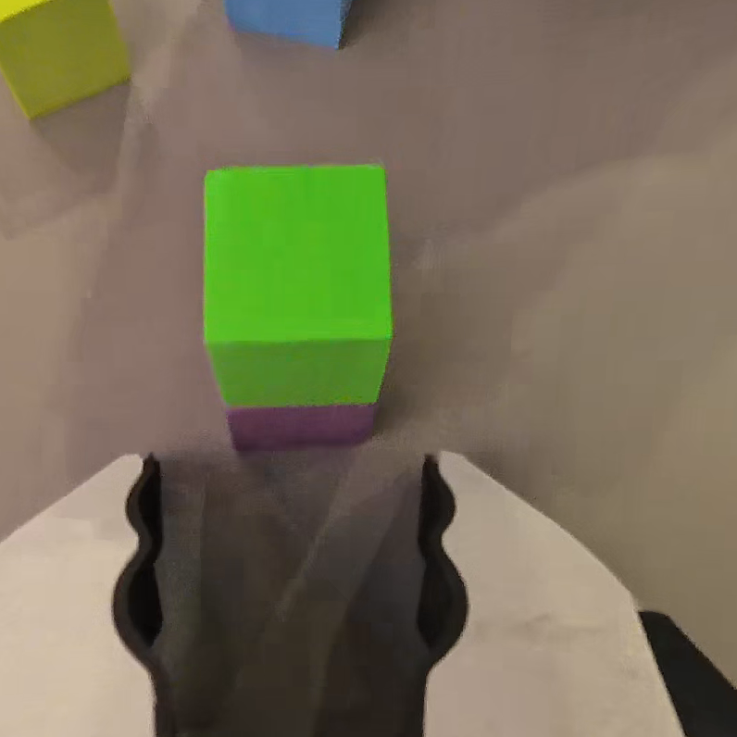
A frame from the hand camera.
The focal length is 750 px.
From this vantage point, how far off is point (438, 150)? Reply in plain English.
The z-distance from the camera to point (438, 150) is 0.174 m.
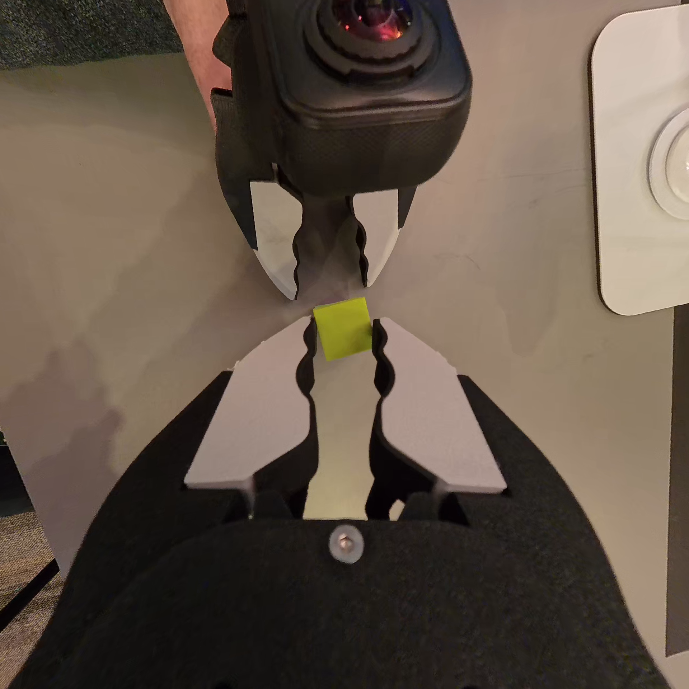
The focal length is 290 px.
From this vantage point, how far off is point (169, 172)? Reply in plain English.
The z-distance from the camera to point (169, 172) is 0.208 m.
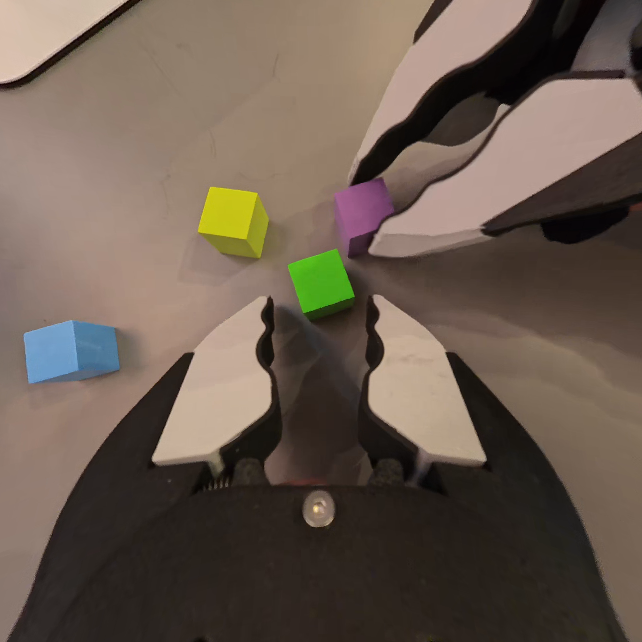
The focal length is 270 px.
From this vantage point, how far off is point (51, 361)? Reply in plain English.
The z-distance from the camera to point (51, 361) is 0.127 m.
